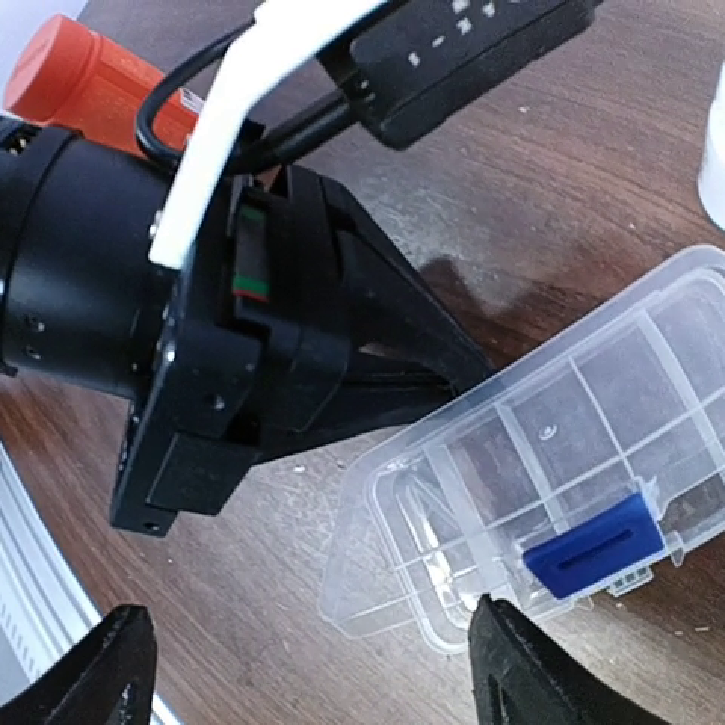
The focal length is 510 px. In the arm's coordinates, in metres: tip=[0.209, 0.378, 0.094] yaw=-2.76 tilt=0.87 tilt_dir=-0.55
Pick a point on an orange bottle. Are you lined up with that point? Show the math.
Orange bottle: pixel (76, 79)
Spot straight below the gripper: (451, 569)
Error right in the picture ≈ -0.102 m
Error up in the picture ≈ 0.191 m
Picture right, in the arm's axes = (cos(yaw), sin(yaw)) = (cos(-2.76), sin(-2.76)) = (-0.928, -0.372)
Picture up, in the arm's axes = (-sin(yaw), cos(yaw)) = (0.372, -0.928)
Move = error right · picture right + error up · picture up = -0.102 · (-0.928, -0.372) + 0.191 · (0.372, -0.928) = (0.166, -0.139) m
Target = tip + move = (0.209, 0.378) + (0.166, -0.139) = (0.375, 0.239) m
Distance to move = √(0.166² + (-0.139)²) = 0.217 m
Lined up (within 0.02 m)? 0.217 ≥ 0.02, so no
